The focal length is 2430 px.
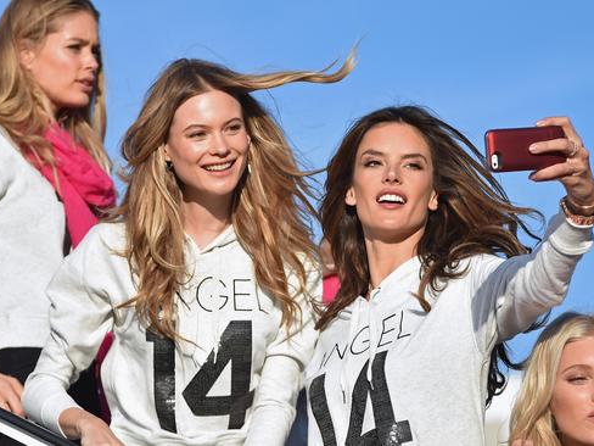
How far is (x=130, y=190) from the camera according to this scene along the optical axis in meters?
9.46

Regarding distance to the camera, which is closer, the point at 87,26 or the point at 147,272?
the point at 147,272

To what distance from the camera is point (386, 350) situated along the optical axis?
8.33 metres

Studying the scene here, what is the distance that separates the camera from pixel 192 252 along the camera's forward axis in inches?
358

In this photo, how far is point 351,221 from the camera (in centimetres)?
975

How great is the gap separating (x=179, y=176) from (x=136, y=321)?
2.65 feet

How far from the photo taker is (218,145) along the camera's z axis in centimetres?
914

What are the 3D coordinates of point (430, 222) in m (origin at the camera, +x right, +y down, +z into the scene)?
(0.51, 0.00, 9.24)

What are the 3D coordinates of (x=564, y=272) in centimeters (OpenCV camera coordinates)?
(77, 14, 702)

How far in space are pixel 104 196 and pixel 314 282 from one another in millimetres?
1495

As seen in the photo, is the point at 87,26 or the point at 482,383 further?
the point at 87,26

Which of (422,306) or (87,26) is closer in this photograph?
(422,306)

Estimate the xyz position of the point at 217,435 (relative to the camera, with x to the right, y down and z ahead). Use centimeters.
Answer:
(-28, 74, 844)

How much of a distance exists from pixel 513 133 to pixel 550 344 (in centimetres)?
195

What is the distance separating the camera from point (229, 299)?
8.87 metres

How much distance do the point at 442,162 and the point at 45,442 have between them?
286cm

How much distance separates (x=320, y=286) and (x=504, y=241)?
35.9 inches

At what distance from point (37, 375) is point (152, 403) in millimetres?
461

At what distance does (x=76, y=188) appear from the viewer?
1014cm

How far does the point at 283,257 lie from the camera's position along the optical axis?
922 centimetres

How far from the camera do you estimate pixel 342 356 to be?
340 inches
